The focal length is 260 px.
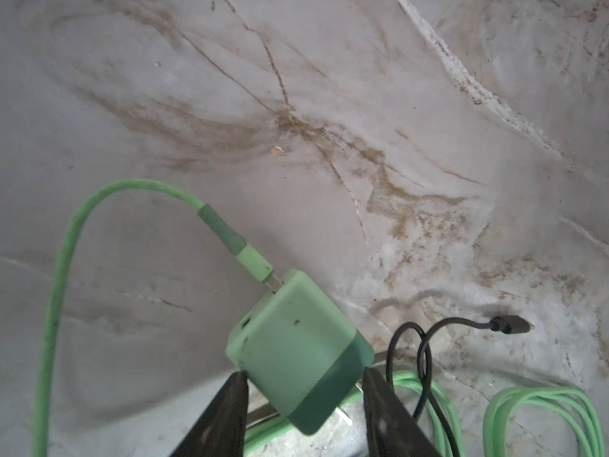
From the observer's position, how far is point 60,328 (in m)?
0.094

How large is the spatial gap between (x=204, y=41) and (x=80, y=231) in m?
0.089

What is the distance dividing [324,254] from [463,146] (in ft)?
0.325

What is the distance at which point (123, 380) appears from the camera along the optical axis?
99 mm

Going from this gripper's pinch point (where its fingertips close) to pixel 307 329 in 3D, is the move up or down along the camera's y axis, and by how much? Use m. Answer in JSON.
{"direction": "up", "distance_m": 0.020}

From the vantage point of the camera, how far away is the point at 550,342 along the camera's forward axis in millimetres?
154

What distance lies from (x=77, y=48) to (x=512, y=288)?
0.778 ft

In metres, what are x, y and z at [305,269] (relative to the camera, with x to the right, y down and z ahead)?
(0.001, 0.018, 0.119)

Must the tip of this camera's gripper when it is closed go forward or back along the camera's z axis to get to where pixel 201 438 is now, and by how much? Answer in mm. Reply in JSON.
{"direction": "back", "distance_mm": 31}

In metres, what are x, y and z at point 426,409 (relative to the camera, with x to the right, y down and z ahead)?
(0.063, 0.088, 0.129)

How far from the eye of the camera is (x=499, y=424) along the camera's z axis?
116 millimetres

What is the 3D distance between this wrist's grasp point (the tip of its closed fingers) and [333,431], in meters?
0.046

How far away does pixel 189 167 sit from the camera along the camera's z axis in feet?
0.358

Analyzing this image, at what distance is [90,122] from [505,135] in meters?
0.209

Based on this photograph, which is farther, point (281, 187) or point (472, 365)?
point (472, 365)

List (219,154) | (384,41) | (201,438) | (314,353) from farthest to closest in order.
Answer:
(384,41) → (219,154) → (314,353) → (201,438)

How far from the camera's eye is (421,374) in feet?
0.421

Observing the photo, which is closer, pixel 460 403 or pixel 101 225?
pixel 101 225

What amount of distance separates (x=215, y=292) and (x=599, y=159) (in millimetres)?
252

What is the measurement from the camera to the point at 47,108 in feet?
0.321

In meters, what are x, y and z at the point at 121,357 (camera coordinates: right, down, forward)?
(-0.072, 0.047, 0.099)

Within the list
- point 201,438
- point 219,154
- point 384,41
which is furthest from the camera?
point 384,41

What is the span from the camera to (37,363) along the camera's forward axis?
0.092 metres

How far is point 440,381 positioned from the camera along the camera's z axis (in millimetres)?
134

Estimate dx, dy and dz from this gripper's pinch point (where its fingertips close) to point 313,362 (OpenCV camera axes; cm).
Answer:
(0.2, -1.0, -0.6)

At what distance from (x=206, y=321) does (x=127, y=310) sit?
3.0cm

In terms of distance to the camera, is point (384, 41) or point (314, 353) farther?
point (384, 41)
